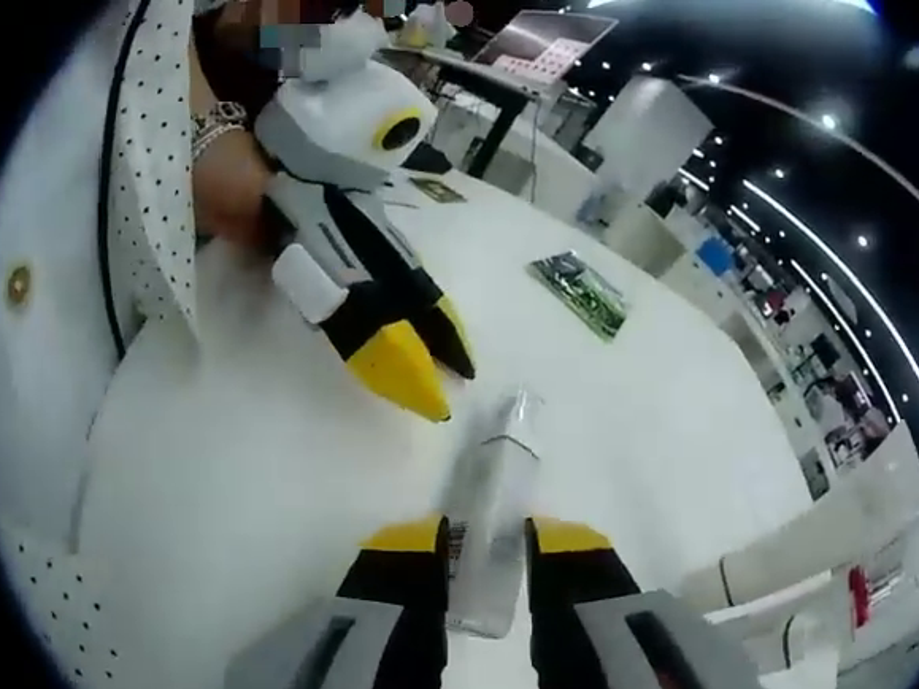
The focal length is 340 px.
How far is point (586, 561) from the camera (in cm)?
8.0
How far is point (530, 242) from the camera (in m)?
0.44
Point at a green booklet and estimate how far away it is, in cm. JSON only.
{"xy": [578, 294], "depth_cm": 38.8}
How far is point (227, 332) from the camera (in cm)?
15.1
